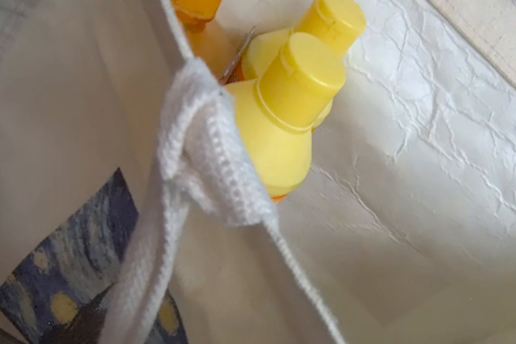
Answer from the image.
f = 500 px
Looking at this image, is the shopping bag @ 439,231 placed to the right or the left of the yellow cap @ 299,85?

right

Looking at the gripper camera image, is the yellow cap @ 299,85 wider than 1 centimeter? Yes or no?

yes

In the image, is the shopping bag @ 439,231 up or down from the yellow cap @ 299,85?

down

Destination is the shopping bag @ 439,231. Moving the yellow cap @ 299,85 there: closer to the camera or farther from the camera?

farther

